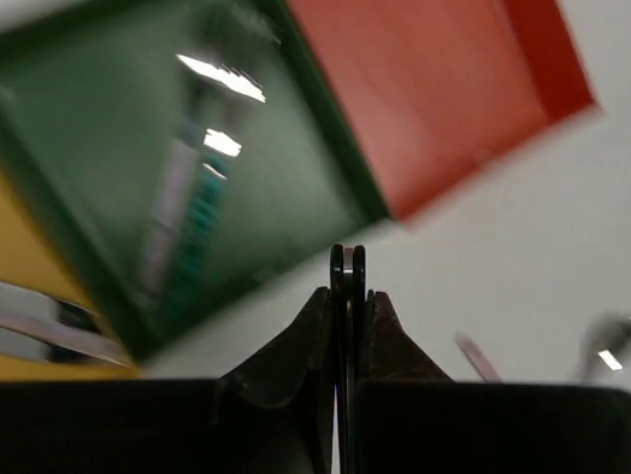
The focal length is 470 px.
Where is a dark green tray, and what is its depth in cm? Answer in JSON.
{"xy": [89, 89], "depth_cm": 30.1}
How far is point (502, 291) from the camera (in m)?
0.425
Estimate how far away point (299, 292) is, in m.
0.365
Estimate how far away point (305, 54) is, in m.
0.292
